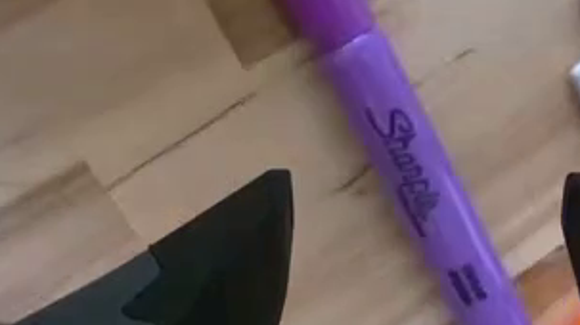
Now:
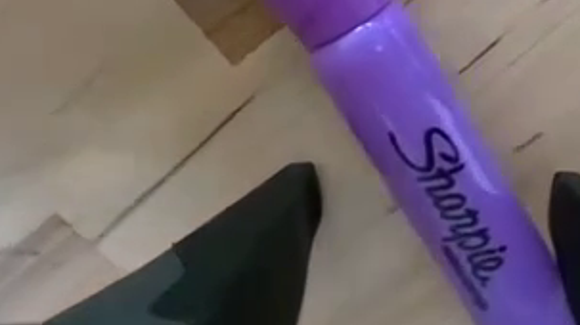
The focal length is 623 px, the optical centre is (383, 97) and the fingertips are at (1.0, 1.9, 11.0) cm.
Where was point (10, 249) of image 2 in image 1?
[37, 185]
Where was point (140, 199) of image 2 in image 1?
[152, 159]
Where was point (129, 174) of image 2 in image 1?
[148, 138]
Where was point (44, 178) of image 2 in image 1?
[81, 131]
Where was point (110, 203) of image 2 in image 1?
[127, 159]
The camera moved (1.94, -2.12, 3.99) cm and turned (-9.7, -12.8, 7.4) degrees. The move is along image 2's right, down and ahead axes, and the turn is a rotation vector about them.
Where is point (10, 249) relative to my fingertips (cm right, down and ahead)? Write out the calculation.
In image 1: (37, 185)
Lens distortion: small
Corrected for the turn = (37, 185) rotated by (9.7, 12.8, -7.4) degrees = (211, 107)
Parallax in x = 211 − 10 = 201 px
Pixels from centre = 211 − 383 = -172 px
Depth = (focal length × move right − pixels from centre × move ahead) / parallax = (623 × 1.94 − (-172) × 3.99) / 201 = (1208.62 − (-686.28)) / 201 = 1894.9 / 201 = 9.4 cm
Right of the camera = (x − centre x) × depth / focal length = (10 − 383) × 9.4 / 623 = -5.6 cm
Down from the camera = (y − centre y) × depth / focal length = (249 − 97) × 9.4 / 623 = 2.3 cm
Offset = (right, down, depth) − fingertips = (-5.6, 2.3, 9.4) − (1.0, 1.9, 11.0) = (-6.6, 0.4, -1.6) cm
Would the fingertips close on that exact spot? no
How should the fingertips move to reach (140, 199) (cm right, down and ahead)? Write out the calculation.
In image 1: (152, 159)
Lens distortion: small
Corrected for the turn = (152, 159) rotated by (9.7, 12.8, -7.4) degrees = (304, 71)
Parallax in x = 304 − 140 = 164 px
Pixels from centre = 304 − 383 = -79 px
Depth = (focal length × move right − pixels from centre × move ahead) / parallax = (623 × 1.94 − (-79) × 3.99) / 164 = (1208.62 − (-315.21)) / 164 = 1523.83 / 164 = 9.3 cm
Right of the camera = (x − centre x) × depth / focal length = (140 − 383) × 9.3 / 623 = -3.6 cm
Down from the camera = (y − centre y) × depth / focal length = (199 − 97) × 9.3 / 623 = 1.5 cm
Offset = (right, down, depth) − fingertips = (-3.6, 1.5, 9.3) − (1.0, 1.9, 11.0) = (-4.6, -0.4, -1.7) cm
Would the fingertips close on that exact spot? maybe
